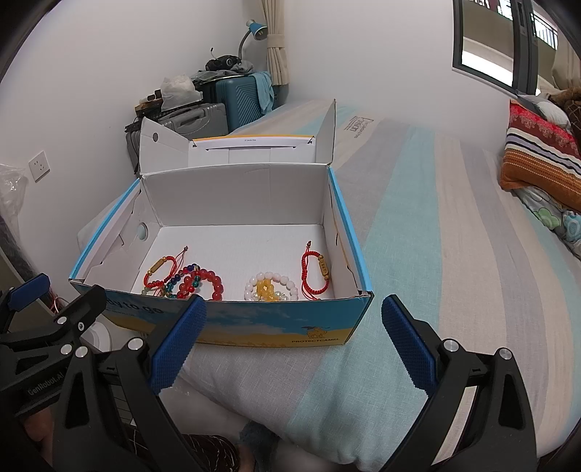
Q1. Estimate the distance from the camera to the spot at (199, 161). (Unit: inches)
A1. 21.1 in

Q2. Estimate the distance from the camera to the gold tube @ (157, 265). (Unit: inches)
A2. 12.5 in

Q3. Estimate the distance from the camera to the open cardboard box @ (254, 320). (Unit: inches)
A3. 7.4 in

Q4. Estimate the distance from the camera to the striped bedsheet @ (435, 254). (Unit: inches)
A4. 13.9 in

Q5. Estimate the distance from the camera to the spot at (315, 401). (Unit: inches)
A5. 7.8 in

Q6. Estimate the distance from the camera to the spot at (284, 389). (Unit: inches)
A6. 8.2 in

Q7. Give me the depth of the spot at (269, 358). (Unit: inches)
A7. 9.3 in

